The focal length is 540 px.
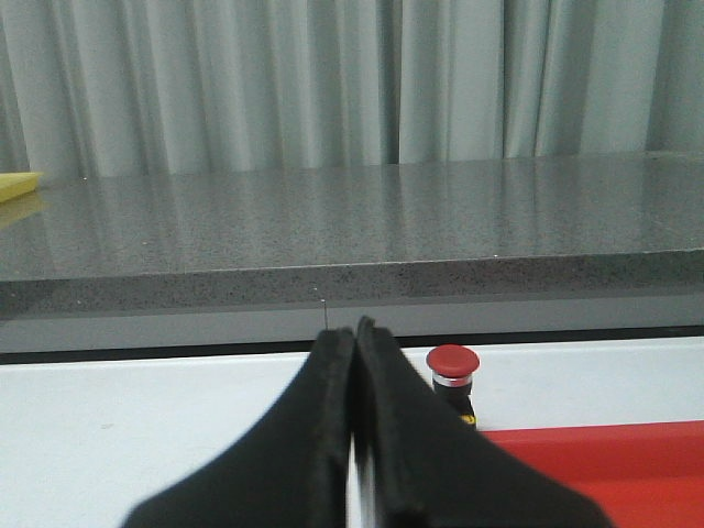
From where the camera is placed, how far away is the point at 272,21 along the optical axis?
44.08 inches

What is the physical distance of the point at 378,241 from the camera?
0.617 metres

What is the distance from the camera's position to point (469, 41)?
1082mm

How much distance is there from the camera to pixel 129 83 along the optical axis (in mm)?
1163

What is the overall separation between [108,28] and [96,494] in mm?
1000

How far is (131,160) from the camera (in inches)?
47.12

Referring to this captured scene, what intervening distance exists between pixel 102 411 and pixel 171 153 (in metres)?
0.773

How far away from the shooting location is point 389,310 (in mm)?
566

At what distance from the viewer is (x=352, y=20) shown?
3.606ft

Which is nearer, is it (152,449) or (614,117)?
(152,449)

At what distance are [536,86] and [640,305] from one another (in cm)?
67.5

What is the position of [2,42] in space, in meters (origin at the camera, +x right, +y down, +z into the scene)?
(-0.713, -0.402, 1.104)

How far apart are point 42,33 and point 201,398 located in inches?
38.40

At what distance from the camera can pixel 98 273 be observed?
0.568 metres

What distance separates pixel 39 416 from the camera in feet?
1.610

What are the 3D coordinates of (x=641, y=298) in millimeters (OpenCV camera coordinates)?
(290, 59, 547)

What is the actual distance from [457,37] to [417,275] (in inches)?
27.93

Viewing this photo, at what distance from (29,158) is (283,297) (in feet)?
2.943

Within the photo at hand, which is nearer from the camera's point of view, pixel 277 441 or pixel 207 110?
pixel 277 441

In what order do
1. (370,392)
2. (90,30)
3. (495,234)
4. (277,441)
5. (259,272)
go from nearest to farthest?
(277,441) < (370,392) < (259,272) < (495,234) < (90,30)

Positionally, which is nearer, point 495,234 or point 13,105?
point 495,234

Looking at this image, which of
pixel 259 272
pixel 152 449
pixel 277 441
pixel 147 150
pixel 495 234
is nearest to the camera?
pixel 277 441

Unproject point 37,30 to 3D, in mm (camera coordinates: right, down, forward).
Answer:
(-643, -428, 1110)
